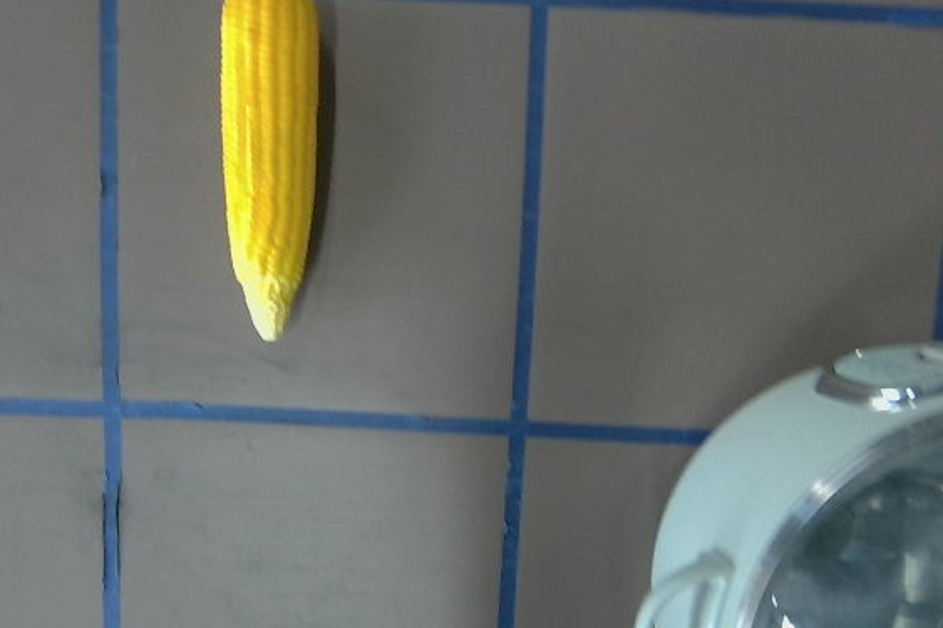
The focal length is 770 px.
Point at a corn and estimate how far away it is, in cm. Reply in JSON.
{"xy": [268, 81], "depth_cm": 40.7}
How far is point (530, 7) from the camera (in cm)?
43.5
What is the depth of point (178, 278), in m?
0.459
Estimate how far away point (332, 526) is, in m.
0.477
